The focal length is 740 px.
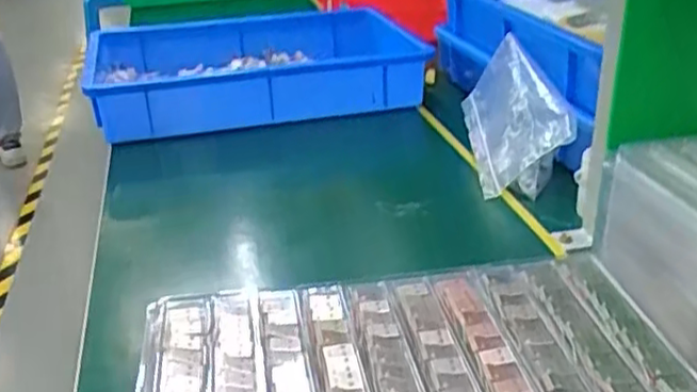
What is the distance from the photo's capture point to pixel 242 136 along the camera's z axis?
92.7 cm

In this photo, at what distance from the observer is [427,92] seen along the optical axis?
1.03 meters

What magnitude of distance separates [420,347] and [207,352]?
0.12m

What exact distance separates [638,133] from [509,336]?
285 mm

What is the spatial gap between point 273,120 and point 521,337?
596 millimetres

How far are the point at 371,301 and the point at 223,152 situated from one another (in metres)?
0.50

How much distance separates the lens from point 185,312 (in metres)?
0.44

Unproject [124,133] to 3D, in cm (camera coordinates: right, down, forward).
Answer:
(-28.8, -8.0, 95.2)

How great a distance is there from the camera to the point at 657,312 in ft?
2.12

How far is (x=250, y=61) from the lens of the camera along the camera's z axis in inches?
40.82

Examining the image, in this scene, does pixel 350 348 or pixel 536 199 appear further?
pixel 536 199

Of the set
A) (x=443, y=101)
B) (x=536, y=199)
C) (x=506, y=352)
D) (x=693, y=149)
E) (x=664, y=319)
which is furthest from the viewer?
(x=443, y=101)

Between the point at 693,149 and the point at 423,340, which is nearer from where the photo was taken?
the point at 423,340

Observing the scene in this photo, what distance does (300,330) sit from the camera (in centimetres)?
43.0

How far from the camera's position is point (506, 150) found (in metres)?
0.74

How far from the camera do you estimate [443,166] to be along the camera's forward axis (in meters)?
0.88

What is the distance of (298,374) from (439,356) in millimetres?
78

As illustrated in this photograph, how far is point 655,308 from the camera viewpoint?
2.107 ft

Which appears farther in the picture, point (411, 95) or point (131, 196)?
point (411, 95)

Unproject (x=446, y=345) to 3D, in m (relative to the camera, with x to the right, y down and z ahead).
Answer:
(0.055, 0.084, 0.417)

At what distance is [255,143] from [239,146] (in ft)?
0.07

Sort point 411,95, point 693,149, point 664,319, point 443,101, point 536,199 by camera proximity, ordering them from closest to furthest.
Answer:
1. point 693,149
2. point 664,319
3. point 536,199
4. point 411,95
5. point 443,101

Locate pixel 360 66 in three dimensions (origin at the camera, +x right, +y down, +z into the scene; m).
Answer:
(0.016, -0.165, 0.943)
